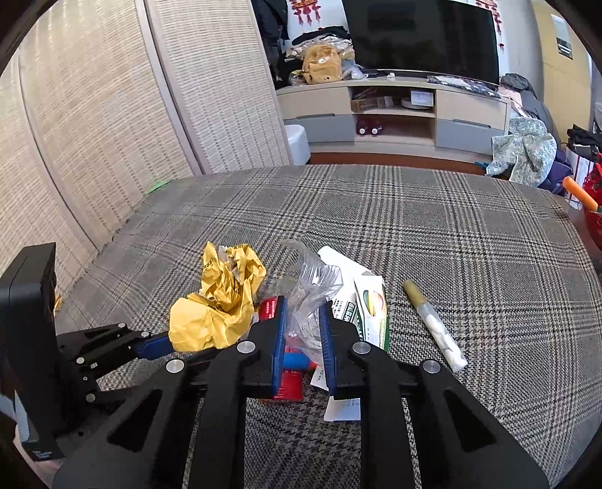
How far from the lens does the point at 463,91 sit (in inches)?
31.39

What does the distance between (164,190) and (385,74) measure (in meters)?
1.498

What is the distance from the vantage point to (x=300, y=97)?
1.210m

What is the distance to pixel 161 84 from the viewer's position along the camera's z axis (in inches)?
18.05

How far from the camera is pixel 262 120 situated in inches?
33.88

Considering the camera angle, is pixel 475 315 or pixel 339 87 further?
pixel 339 87

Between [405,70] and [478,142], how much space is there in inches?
26.78

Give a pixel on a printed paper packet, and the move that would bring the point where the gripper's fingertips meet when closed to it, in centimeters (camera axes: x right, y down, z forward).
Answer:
(370, 312), offset (5.2, 1.3, 3.7)

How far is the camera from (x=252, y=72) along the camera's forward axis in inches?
28.30

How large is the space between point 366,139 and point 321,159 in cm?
32.3

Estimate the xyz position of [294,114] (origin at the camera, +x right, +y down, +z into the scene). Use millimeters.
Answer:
(-43, -848, 1311)

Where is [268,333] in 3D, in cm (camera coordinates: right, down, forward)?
(-1.3, 3.5, 9.1)

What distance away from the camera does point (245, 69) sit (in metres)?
0.684

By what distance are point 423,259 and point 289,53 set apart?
1677mm

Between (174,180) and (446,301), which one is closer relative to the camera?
(446,301)

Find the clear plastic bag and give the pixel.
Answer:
[312, 293]

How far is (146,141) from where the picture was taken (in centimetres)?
53.7

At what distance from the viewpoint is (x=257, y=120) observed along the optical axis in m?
0.832

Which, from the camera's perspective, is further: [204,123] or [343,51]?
[343,51]

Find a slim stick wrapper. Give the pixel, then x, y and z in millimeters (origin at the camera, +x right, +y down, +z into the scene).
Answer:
(432, 324), at (112, 65, 166)
